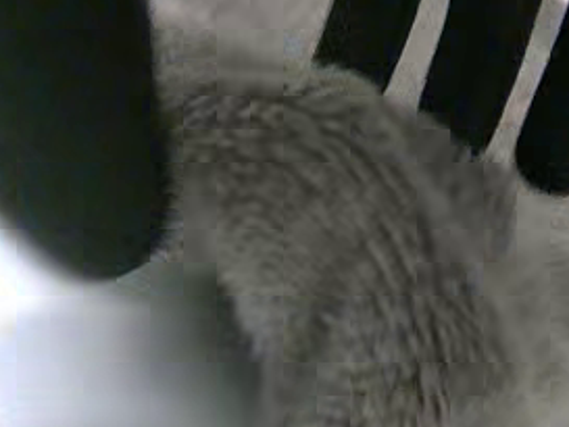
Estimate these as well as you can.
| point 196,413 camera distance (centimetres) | 15.1 |
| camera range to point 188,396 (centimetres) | 15.3 |
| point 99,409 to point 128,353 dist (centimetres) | 1.2 |
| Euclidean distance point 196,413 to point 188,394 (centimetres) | 0.4 |
